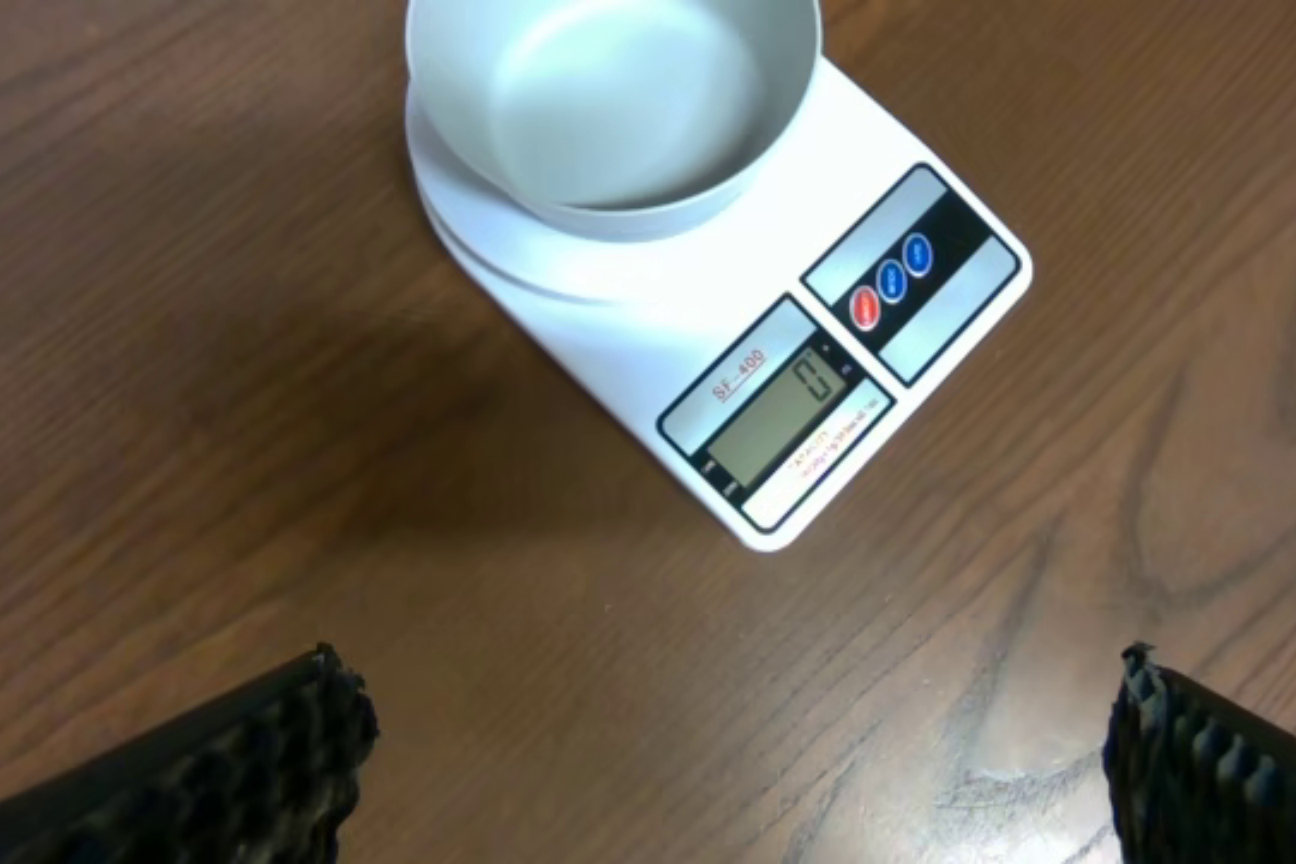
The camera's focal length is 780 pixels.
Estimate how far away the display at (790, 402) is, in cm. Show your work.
Physical size ≈ 5.2 cm
Endpoints: (725, 468), (828, 365)
Size in the image = √((828 − 725)² + (468 − 365)²) = 146 px
Depth = focal length × physical size ÷ size in the image = 780 × 5.2 ÷ 146 = 27.8 cm
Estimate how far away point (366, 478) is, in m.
0.277
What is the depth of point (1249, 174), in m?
0.320
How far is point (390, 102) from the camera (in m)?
0.305
